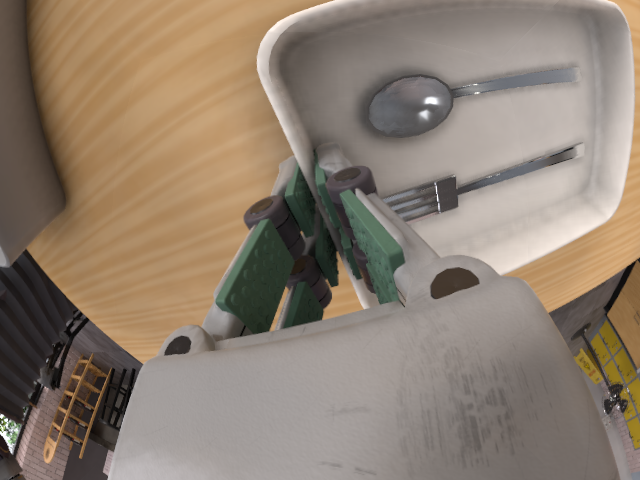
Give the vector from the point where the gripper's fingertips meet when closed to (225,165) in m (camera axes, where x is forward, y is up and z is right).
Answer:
(0.034, 0.033, -0.065)

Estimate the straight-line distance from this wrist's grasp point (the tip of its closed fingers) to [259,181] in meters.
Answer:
0.06

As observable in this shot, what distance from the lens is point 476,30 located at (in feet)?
0.30

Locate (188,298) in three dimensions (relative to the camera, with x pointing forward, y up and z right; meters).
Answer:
(0.243, -0.060, -0.134)

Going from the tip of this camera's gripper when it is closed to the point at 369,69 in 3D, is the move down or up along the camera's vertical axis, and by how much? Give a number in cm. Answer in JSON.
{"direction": "up", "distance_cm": 6.7}

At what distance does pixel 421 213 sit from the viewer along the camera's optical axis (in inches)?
6.27

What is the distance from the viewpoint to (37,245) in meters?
0.21

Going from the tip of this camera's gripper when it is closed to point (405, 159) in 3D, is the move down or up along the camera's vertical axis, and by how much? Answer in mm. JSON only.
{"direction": "up", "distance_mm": 29}

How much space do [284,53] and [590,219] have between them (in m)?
0.25

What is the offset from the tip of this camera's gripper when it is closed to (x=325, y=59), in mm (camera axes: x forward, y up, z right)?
(-21, 70, -1)

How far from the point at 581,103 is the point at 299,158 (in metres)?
0.21

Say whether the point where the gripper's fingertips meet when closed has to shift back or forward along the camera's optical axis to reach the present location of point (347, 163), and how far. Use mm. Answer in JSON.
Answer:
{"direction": "back", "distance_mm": 23}

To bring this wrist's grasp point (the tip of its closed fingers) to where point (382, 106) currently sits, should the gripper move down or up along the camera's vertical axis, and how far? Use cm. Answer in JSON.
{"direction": "up", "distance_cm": 5.0}

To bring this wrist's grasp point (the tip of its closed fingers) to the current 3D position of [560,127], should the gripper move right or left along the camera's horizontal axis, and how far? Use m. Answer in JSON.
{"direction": "right", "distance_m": 0.166}

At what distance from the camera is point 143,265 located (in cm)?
21.8

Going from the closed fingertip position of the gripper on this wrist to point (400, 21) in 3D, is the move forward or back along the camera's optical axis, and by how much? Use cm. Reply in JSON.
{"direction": "back", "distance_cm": 3.4}

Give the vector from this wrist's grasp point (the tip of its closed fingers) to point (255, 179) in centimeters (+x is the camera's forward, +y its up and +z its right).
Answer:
(4.1, 2.4, -4.6)

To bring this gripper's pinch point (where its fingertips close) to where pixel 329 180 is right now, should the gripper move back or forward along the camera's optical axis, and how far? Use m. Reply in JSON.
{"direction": "back", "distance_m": 0.042}

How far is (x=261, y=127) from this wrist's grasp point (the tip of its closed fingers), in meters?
0.07

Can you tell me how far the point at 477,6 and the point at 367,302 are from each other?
0.18 meters
